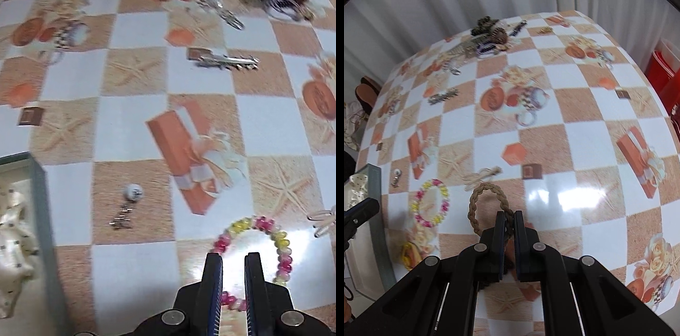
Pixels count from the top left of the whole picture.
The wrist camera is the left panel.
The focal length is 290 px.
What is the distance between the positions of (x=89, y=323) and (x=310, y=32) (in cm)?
39.8

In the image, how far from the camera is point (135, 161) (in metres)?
0.234

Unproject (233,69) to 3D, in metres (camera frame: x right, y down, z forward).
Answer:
(0.062, -0.102, 0.280)

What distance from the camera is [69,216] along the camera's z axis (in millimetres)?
215

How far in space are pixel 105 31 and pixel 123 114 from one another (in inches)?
4.74

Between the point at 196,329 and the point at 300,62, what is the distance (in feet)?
1.011

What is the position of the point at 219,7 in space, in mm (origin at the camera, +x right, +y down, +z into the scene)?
(55, -204, 326)

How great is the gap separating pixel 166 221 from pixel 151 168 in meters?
0.045

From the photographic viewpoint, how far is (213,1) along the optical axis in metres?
0.330

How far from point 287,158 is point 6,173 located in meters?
0.232

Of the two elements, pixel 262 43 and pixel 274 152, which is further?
pixel 262 43

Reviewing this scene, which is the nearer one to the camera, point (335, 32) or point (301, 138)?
point (301, 138)

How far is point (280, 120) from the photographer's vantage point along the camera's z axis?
25.5 centimetres

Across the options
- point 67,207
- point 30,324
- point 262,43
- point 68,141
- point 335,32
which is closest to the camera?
point 30,324

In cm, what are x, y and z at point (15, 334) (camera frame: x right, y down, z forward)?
(-12.3, 11.7, 17.1)

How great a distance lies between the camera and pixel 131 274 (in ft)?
0.650

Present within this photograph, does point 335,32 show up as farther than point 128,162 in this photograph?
Yes

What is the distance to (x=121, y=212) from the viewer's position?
217 millimetres

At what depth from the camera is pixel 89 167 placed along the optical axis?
231 millimetres

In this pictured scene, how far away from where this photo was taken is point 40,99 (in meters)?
0.258

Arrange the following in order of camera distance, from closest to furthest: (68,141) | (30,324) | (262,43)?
(30,324) < (68,141) < (262,43)

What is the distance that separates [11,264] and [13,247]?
0.036 ft

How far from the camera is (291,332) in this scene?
0.210 feet
